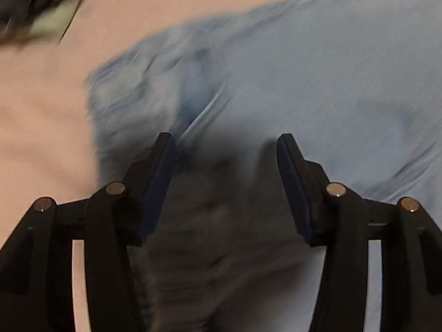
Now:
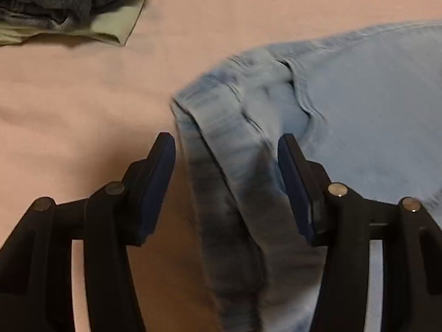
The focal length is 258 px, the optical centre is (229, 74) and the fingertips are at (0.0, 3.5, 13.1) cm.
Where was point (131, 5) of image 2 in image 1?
[66, 4]
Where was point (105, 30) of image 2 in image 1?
[42, 30]
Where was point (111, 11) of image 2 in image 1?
[49, 13]
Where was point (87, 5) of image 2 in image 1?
[22, 11]
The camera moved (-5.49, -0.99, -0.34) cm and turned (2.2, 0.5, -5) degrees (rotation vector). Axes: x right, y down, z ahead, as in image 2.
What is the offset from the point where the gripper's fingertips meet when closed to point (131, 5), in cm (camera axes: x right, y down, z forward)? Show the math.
Match in image 1: (66, 4)
Lens distortion: too large to triangulate
Estimated depth ~ 18.1 cm
Right of the camera ~ -7.5 cm
Down from the camera ~ -5.3 cm
From the fingertips = (right, down, depth) - fingertips = (-7.5, -5.3, 18.1) - (0.0, 3.5, 13.1) = (-7.5, -8.8, 5.0) cm
Would closing now pinch that exact spot? no
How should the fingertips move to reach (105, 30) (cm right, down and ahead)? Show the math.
Match in image 1: (42, 30)
Lens distortion: too large to triangulate
Estimated depth ~ 16.0 cm
Right of the camera ~ -8.5 cm
Down from the camera ~ -3.0 cm
From the fingertips = (right, down, depth) - fingertips = (-8.5, -3.0, 16.0) - (0.0, 3.5, 13.1) = (-8.5, -6.5, 2.9) cm
Would closing now pinch that exact spot? no
